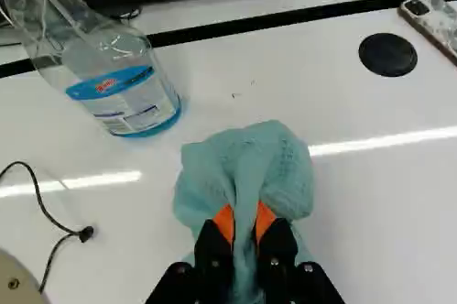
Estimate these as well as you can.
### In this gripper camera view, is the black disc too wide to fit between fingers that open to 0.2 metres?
no

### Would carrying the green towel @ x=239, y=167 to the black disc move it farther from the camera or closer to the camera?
farther

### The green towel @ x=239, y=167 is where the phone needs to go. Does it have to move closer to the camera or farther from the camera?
closer

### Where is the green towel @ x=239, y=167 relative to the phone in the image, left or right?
left

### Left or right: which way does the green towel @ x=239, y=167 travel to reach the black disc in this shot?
right

